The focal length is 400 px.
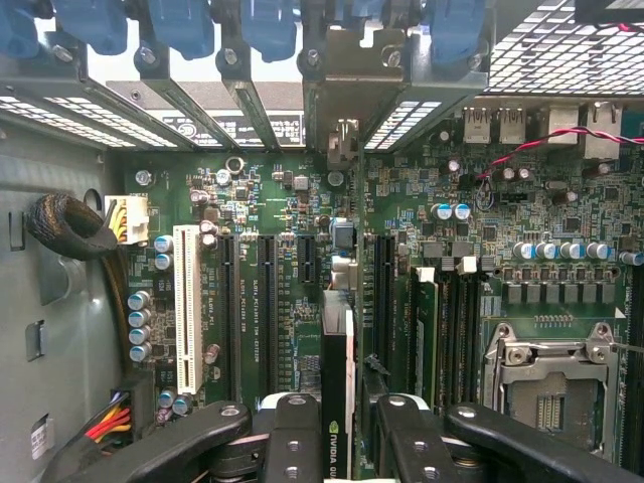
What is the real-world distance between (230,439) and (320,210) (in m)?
0.136

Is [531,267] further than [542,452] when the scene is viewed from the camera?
Yes

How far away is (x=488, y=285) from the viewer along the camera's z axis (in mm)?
215

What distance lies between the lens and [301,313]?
21.3 cm

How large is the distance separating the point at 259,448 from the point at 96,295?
0.141m

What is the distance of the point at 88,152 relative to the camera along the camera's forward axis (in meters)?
0.185

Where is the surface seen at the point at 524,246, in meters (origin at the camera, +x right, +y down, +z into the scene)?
(0.106, 0.000, 0.205)

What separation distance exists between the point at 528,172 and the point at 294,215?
0.125 metres

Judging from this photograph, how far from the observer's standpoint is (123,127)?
0.501 ft

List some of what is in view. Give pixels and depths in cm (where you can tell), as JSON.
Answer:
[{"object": "gpu", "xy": [337, 404]}, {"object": "motherboard", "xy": [293, 292], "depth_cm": 21.3}]

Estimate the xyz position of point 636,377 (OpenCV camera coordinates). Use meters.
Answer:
(0.177, 0.074, 0.220)

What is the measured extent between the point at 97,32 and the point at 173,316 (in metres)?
0.153

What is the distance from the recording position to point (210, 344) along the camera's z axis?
21.2cm

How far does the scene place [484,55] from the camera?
0.325 ft

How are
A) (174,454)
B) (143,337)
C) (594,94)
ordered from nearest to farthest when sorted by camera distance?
(174,454) < (594,94) < (143,337)

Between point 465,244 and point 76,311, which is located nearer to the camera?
point 76,311

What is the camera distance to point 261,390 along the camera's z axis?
0.699 feet

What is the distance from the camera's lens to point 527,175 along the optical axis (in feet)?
0.655
